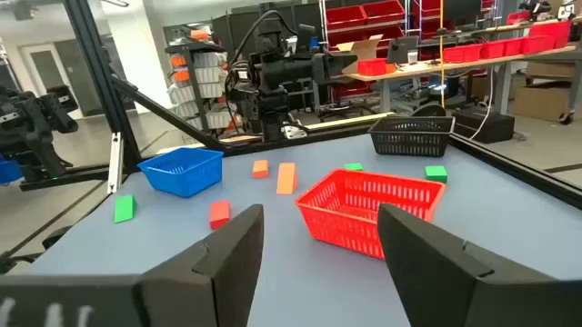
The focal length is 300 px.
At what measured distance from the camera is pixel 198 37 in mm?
2878

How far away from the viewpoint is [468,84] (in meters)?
3.493

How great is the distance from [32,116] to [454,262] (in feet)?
2.847

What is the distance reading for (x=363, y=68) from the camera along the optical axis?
2472mm

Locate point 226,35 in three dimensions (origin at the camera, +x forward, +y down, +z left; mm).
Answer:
(3459, -1529, 766)

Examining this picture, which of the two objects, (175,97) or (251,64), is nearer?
(251,64)

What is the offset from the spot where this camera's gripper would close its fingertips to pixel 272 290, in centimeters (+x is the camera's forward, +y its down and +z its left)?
(19.9, 11.3, 3.1)

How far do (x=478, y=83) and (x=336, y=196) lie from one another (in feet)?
12.458

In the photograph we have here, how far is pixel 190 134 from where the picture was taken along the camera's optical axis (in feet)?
2.339

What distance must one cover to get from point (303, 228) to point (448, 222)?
187mm

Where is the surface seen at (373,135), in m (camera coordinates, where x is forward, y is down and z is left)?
(0.593, -0.059, -0.164)

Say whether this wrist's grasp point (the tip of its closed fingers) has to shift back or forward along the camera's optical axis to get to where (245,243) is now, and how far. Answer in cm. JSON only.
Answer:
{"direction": "back", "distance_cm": 3.2}

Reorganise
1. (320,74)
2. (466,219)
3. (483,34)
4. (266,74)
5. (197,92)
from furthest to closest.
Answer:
1. (483,34)
2. (197,92)
3. (266,74)
4. (320,74)
5. (466,219)

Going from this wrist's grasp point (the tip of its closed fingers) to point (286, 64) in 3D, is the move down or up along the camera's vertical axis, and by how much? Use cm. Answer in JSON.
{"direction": "up", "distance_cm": 23.1}

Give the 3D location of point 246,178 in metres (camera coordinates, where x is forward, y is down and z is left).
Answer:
(0.594, 0.027, 0.090)

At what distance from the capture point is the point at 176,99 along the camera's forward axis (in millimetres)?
2690

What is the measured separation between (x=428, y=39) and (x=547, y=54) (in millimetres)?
1542

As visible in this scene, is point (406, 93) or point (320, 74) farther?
point (406, 93)

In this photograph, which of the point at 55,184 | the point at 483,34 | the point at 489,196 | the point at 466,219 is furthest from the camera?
the point at 483,34

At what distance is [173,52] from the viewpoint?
8.555 ft

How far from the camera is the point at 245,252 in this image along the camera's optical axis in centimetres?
7.8

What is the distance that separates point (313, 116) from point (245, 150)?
3.697 m

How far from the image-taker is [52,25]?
3.800 m

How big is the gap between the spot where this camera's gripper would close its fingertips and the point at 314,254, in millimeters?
258

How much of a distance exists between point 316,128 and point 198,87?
2.176 meters

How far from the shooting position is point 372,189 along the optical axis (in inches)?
15.92

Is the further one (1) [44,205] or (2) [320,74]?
(1) [44,205]
